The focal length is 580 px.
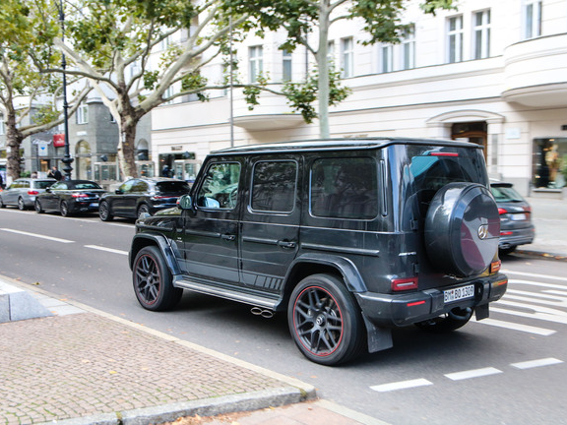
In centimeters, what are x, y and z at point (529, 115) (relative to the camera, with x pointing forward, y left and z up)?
(1959, -836, 330)

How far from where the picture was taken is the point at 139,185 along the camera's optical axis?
18588 mm

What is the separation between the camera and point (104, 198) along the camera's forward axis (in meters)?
19.9

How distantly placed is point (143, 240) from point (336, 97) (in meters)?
15.8

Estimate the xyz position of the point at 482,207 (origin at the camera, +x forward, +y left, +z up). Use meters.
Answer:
(4.89, -1.69, 0.05)

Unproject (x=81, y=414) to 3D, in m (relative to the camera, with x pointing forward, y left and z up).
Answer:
(3.64, 1.27, -1.27)

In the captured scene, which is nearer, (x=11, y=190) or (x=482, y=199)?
(x=482, y=199)

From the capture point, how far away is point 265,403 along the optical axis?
4053mm

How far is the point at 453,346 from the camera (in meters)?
5.64

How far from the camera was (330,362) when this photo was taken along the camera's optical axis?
501 centimetres

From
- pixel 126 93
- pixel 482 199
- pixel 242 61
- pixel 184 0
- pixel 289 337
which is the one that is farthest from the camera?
pixel 242 61

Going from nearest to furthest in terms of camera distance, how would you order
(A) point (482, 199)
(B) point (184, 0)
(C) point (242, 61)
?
(A) point (482, 199)
(B) point (184, 0)
(C) point (242, 61)

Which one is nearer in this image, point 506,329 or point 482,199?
point 482,199

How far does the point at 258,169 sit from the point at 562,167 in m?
16.1

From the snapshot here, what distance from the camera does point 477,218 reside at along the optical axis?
4832mm

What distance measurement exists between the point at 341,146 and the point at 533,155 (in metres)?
16.7

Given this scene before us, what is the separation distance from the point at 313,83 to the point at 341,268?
1764 centimetres

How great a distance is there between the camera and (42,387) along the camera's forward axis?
4130 mm

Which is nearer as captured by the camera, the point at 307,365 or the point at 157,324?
the point at 307,365

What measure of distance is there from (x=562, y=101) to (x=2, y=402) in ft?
61.1

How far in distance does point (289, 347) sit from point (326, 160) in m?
1.88

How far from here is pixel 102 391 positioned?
4058mm

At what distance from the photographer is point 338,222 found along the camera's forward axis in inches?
198
